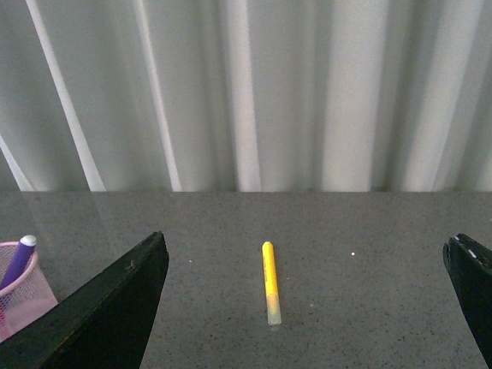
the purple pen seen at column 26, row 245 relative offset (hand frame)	left: 26.6 cm, then down: 17.7 cm, then forward: 18.8 cm
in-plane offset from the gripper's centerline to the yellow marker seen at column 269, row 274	left: 1.4 cm, then down: 28.0 cm
